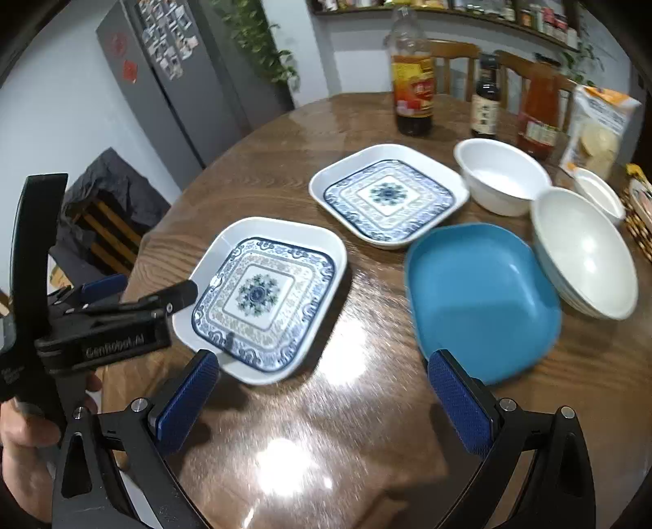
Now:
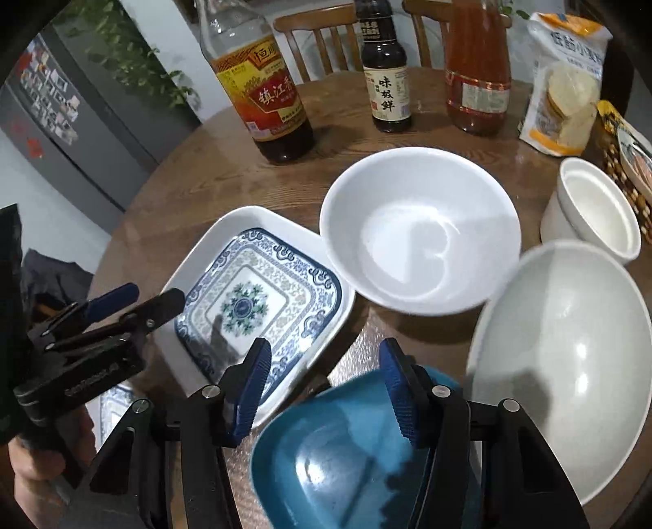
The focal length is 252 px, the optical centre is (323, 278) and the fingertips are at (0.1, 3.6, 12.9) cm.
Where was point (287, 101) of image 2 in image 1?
[429, 97]
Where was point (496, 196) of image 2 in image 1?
[544, 180]
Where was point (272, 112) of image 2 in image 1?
[418, 100]
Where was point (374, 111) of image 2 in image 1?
[472, 124]
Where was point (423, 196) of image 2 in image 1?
[502, 172]
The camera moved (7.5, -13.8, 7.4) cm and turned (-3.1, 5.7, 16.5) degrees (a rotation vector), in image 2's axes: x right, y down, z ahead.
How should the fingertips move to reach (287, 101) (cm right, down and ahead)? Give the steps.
Match in image 1: (429, 97)
Lens distortion: too large to triangulate
Depth by eye ~ 18.9 cm
Right of the camera ~ -3.3 cm
Down from the camera ~ -16.4 cm
From the fingertips = (right, down, depth) - fingertips = (-3.3, -16.4, 18.9) - (0.1, 3.6, 12.9) = (-3.4, -20.0, 6.0) cm
Between the fingers? no
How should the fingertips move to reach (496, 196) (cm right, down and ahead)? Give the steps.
Match in image 1: (544, 180)
Lens distortion: too large to triangulate
Depth by eye ~ 12.0 cm
Right of the camera ~ 10.4 cm
Down from the camera ~ -5.0 cm
From the fingertips = (right, down, depth) - fingertips = (10.4, -5.0, 12.0) - (0.1, 3.6, 12.9) = (10.3, -8.6, -0.9) cm
Between the fingers? no
